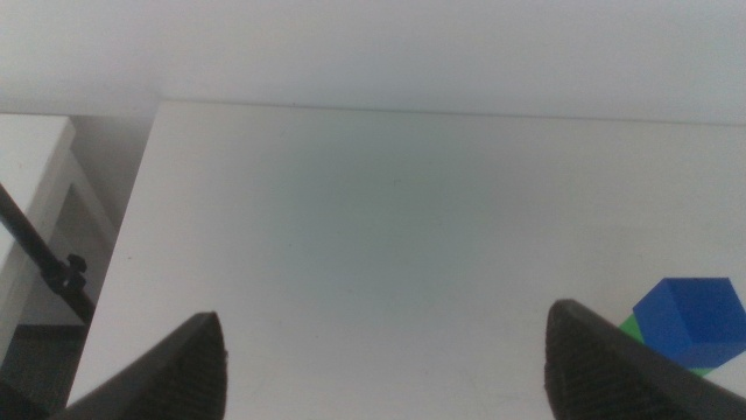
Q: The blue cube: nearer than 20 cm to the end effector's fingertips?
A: no
